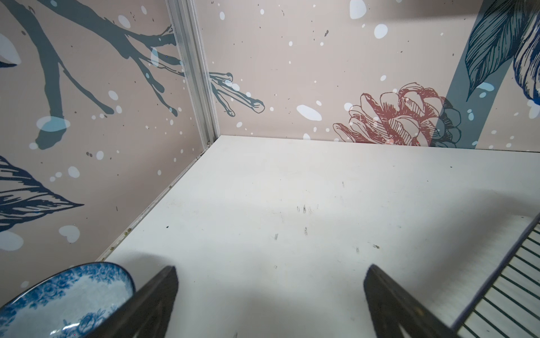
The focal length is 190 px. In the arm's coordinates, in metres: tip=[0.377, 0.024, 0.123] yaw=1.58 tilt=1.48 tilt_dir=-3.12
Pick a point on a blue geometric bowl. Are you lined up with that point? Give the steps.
Blue geometric bowl: pixel (64, 306)
Where the gripper would land if it went straight down: below the picture
Offset right in the picture ≈ -0.181 m
Offset up in the picture ≈ 0.028 m
Picture right, in the arm's axes = (cos(yaw), sin(yaw)) = (cos(1.58), sin(1.58)) = (-0.009, 1.000)
Picture up, in the arm's axes = (-sin(yaw), cos(yaw)) = (-1.000, -0.009)
Move = offset right * picture right + offset up * picture up = -0.181 * (-0.009, 1.000) + 0.028 * (-1.000, -0.009) = (-0.026, -0.181) m
Goal = tip + move = (0.377, 0.024) + (-0.026, -0.181) = (0.351, -0.157) m
Distance to move = sqrt((-0.026)^2 + (-0.181)^2) = 0.183 m
Lined up (within 0.02 m)? 0.183 >= 0.02, so no
